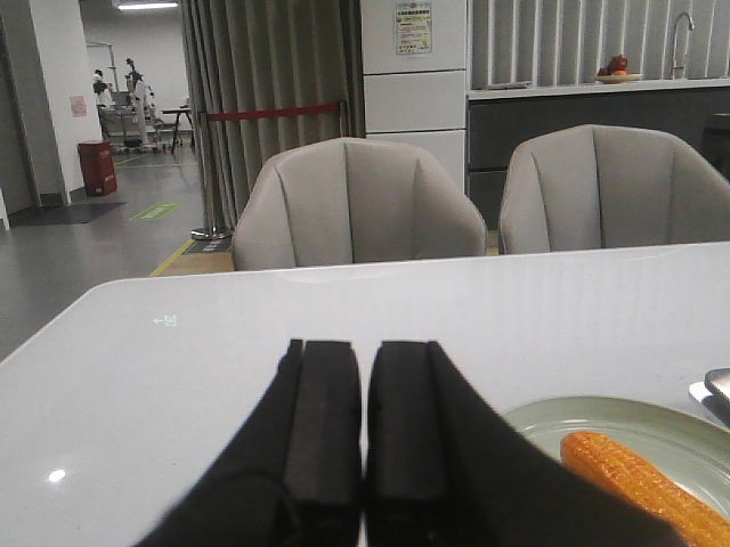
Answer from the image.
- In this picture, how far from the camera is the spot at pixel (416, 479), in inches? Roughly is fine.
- 3 inches
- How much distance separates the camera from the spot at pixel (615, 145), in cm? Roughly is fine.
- 118 centimeters
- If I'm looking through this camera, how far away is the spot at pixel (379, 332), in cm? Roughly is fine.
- 64 centimeters
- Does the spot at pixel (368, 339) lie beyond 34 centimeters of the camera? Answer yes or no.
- Yes
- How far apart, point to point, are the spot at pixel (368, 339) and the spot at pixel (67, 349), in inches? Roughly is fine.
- 13 inches
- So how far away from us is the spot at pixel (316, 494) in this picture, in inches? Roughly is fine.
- 3 inches
